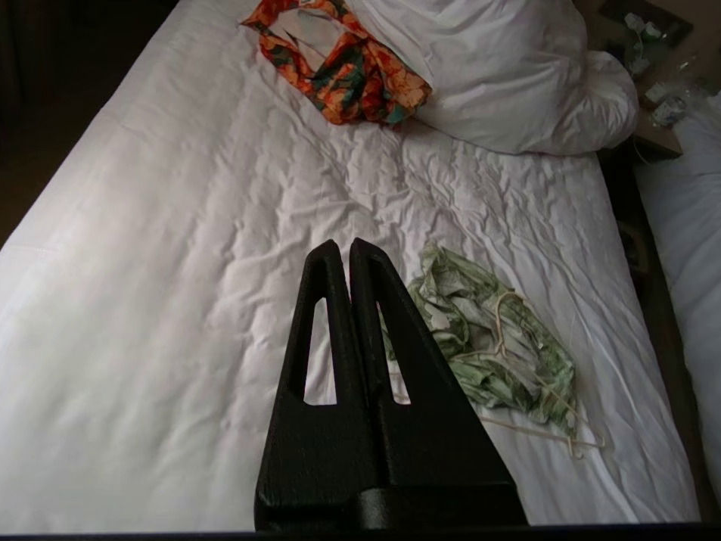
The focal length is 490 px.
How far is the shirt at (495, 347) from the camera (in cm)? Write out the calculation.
Actual size ~ 38.5 cm
Edges: (421, 259), (576, 444)
Size in the image = sqrt((576 - 421)**2 + (444 - 259)**2) = 241 px
Depth = focal length * actual size / size in the image = 490 * 38.5 / 241 = 78.3 cm
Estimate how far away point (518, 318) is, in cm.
81.1
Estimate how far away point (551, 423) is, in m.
0.780
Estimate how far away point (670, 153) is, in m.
1.717
